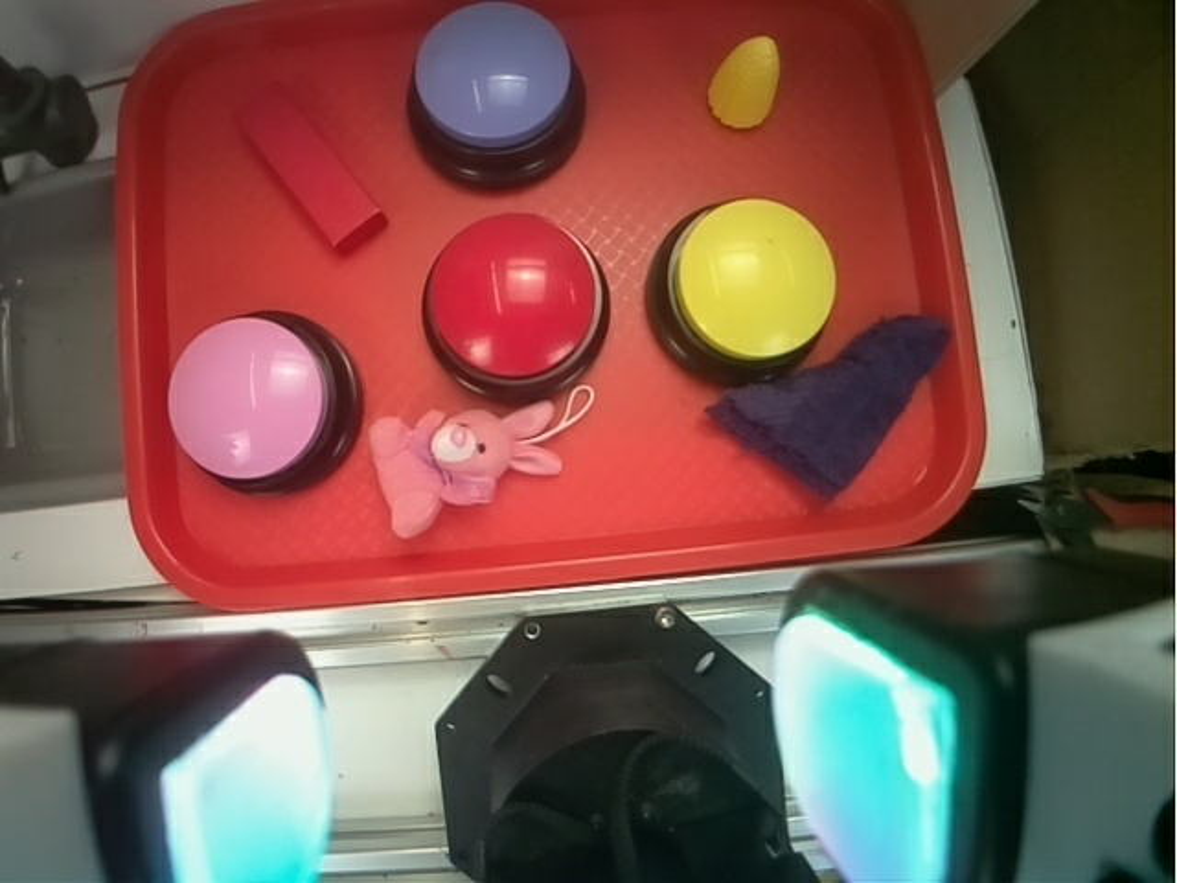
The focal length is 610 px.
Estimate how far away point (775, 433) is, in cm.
28.0
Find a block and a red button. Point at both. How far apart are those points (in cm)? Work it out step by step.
Block: at (309, 164), depth ≈ 28.4 cm
Red button: at (514, 291), depth ≈ 25.9 cm
Gap across the image ≈ 12.2 cm
Depth gap = 28.4 - 25.9 = 2.5 cm
Distance = sqrt(gap across the image^2 + depth gap^2) = sqrt(12.2^2 + 2.5^2) = 12.5 cm
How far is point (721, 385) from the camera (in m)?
0.291
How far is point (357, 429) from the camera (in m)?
0.283
